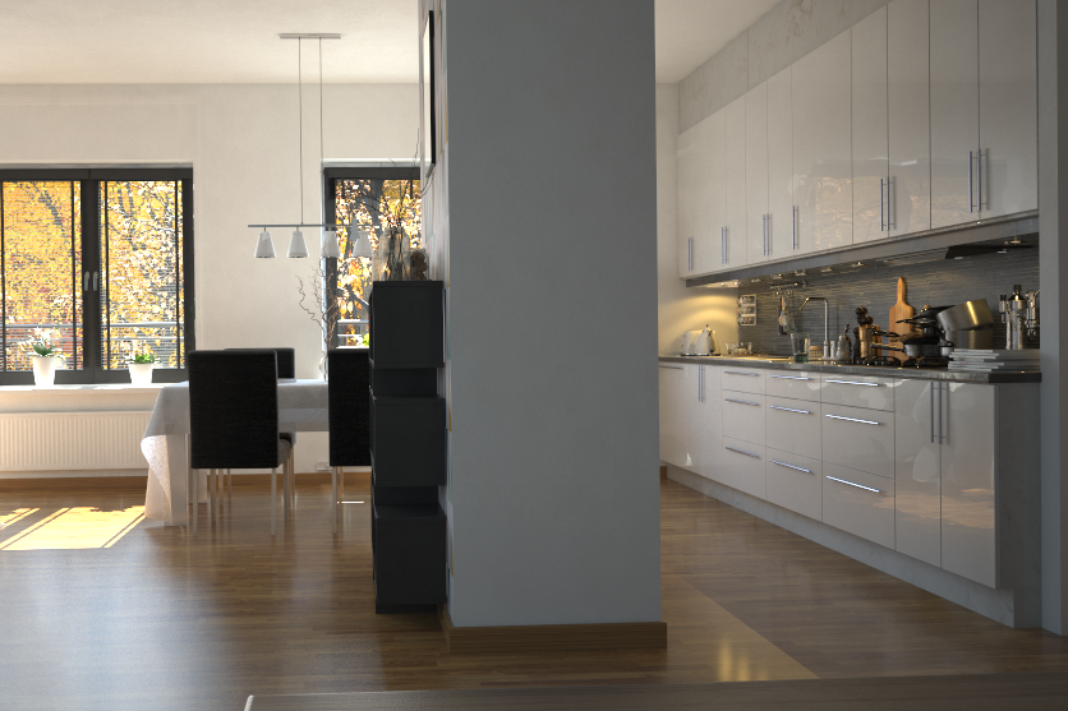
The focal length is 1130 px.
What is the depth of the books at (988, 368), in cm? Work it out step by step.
Endpoints: (947, 367), (1040, 367)
Actual size ≈ 32.9 cm
Size in pixels = 1040 − 947 = 93 px
Distance = focal length × actual size / size in pixels = 1130 × 32.9 / 93 = 399.8 cm
